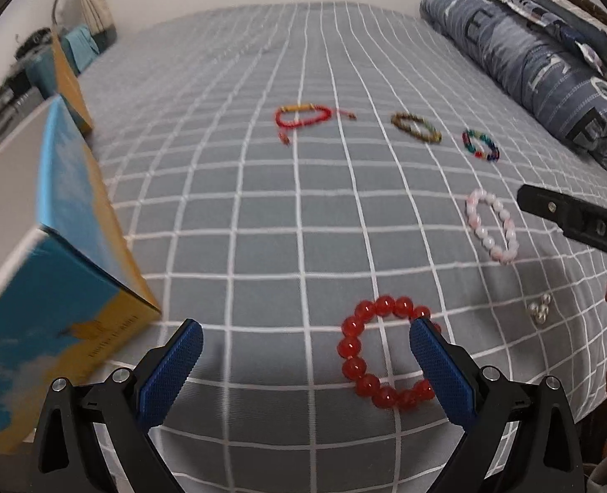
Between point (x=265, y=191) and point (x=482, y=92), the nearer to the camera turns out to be point (x=265, y=191).
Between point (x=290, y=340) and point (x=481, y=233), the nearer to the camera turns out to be point (x=290, y=340).
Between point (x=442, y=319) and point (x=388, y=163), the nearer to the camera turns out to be point (x=442, y=319).
